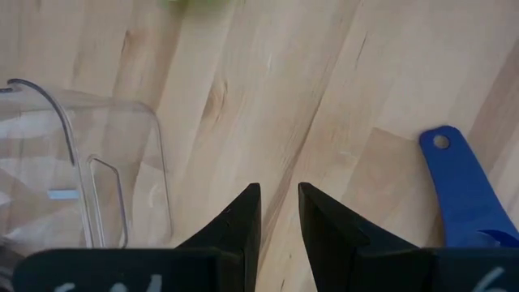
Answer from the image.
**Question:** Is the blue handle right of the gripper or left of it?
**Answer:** To bring the tool in line with the blue handle, nudge it right.

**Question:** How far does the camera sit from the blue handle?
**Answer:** The camera depth at the blue handle is 18.9 cm.

